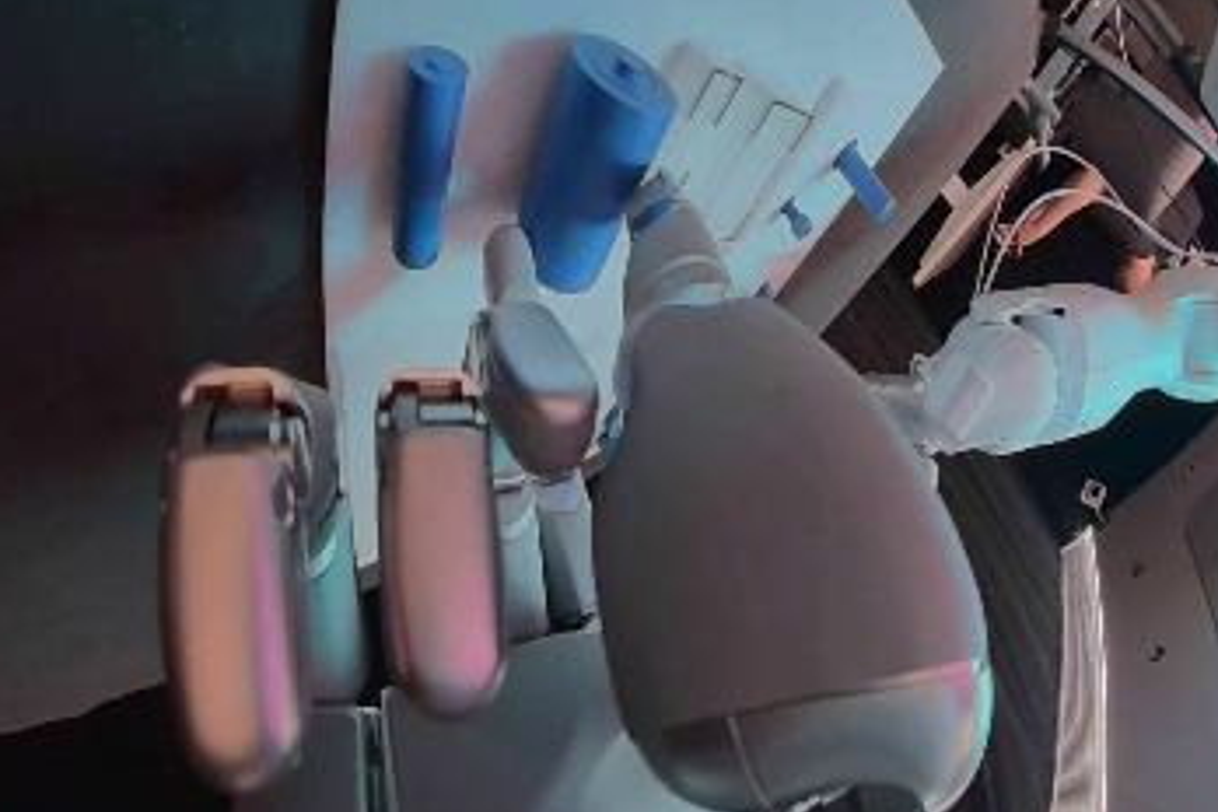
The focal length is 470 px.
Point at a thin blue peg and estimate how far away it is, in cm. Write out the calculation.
Pixel: (428, 152)
Edges: (412, 268), (440, 46)
Span in the image = √((440 - 412)² + (268 - 46)²) = 224 px
Physical span ≈ 5.0 cm
Distance = focal length × physical span / span in the image = 470 × 5.0 / 224 = 10.5 cm
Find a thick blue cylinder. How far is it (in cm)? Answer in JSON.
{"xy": [603, 152], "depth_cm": 11.8}
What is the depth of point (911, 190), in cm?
50.3
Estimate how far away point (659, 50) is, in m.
0.143
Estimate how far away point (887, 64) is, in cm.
23.6
